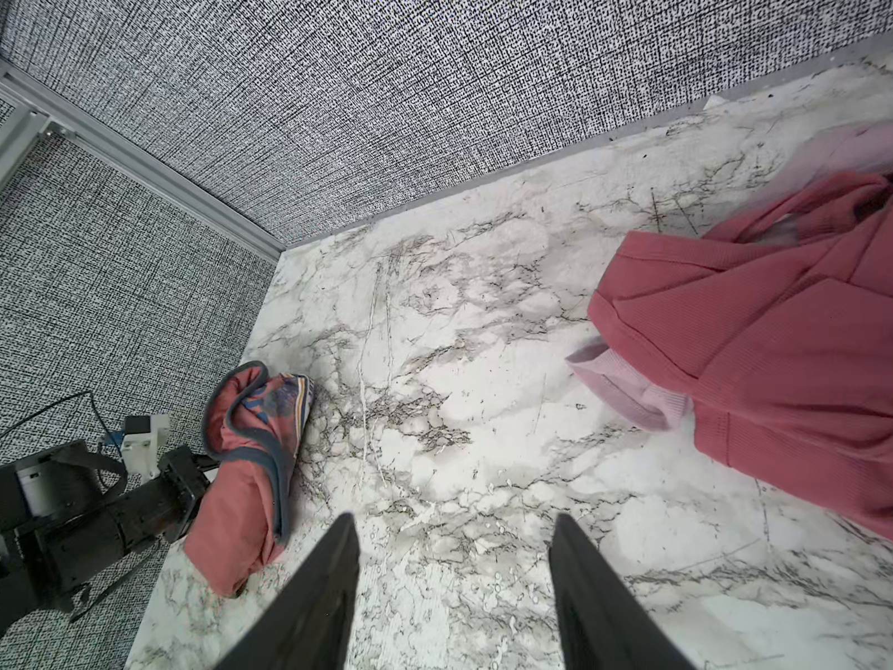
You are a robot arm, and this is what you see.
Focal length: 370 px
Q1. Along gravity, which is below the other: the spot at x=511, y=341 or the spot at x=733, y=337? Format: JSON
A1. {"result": "spot at x=511, y=341"}

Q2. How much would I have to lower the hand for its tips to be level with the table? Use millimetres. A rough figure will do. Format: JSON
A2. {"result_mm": 236}

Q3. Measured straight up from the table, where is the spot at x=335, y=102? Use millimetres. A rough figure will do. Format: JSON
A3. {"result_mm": 156}

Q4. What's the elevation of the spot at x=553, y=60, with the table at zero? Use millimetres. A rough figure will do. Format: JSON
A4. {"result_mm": 79}

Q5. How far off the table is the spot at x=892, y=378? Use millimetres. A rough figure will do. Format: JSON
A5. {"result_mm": 76}

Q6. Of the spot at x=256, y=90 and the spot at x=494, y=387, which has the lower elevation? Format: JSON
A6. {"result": "spot at x=494, y=387"}

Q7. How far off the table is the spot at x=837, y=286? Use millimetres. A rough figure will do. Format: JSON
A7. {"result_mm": 91}

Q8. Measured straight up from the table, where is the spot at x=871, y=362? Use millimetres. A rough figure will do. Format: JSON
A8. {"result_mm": 79}

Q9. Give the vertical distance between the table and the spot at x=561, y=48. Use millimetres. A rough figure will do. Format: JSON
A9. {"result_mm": 86}

